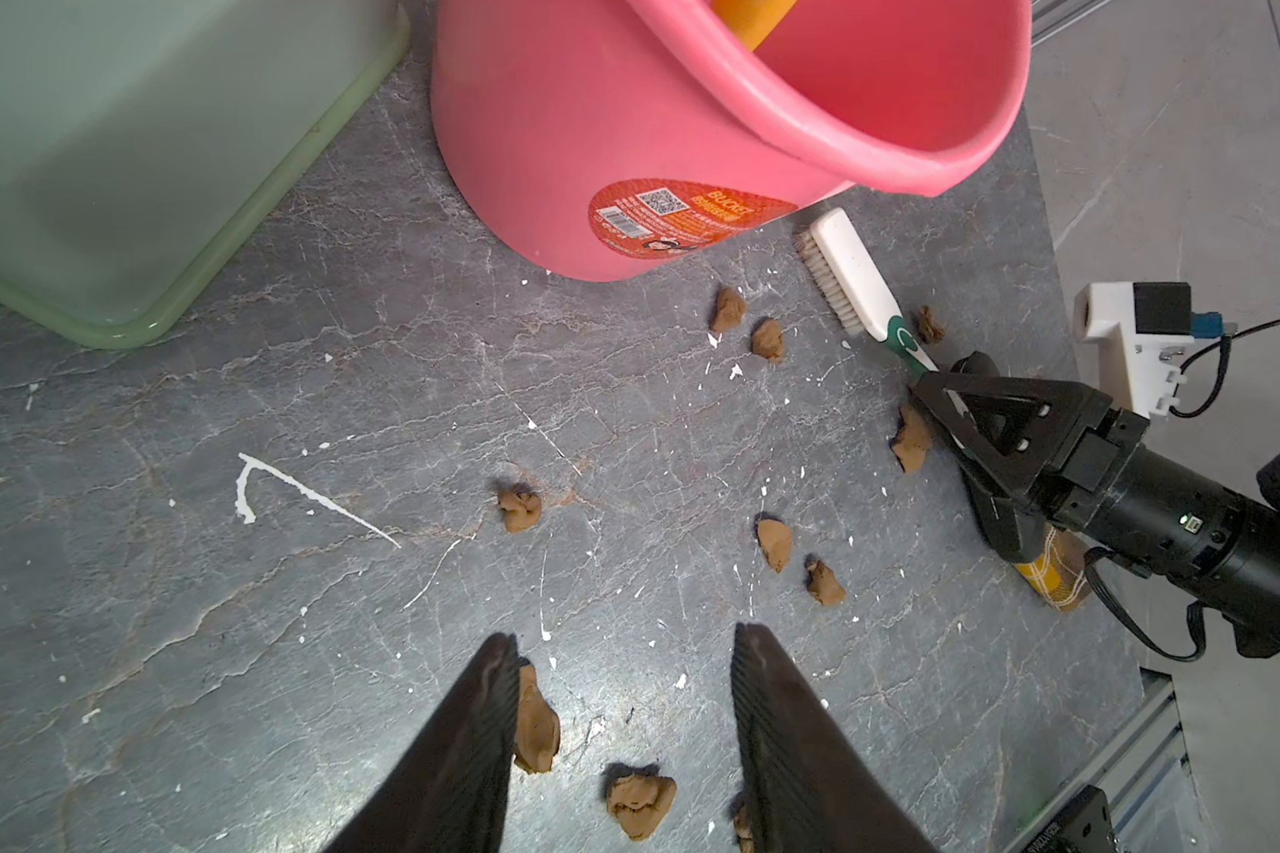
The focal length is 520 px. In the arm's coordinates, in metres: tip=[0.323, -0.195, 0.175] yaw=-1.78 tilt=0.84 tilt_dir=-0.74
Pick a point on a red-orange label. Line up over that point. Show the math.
Red-orange label: pixel (689, 217)
Going straight down, the gripper lands at: (450, 570)
Gap right in the image: about 0.048 m
Gap up in the image: about 0.117 m
Image right, in the arm's axes = (cos(yaw), sin(yaw)) = (cos(-1.78), sin(-1.78)) = (-0.208, -0.978)
Image up, in the arm's axes = (-sin(yaw), cos(yaw)) = (0.978, -0.208)
Move = gap right * image right + gap up * image up = 0.048 * (-0.208, -0.978) + 0.117 * (0.978, -0.208) = (0.104, -0.071) m
Goal = tip + move = (0.323, -0.195) + (0.104, -0.071) = (0.427, -0.266) m
Distance to move = sqrt(0.104^2 + (-0.071)^2) = 0.126 m
Already lined up (within 0.02 m)? 0.126 >= 0.02, so no
